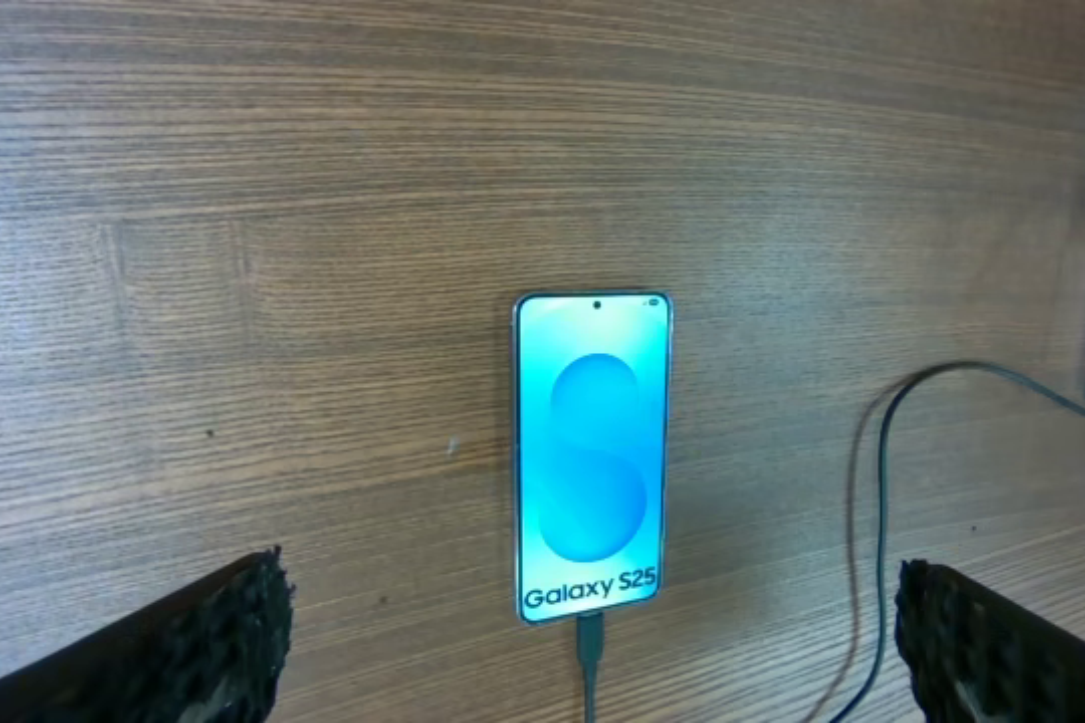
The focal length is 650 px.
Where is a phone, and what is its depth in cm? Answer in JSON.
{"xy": [593, 338], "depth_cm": 27.3}
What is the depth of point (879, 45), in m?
0.316
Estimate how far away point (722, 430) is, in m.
0.319
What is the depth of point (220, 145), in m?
0.216
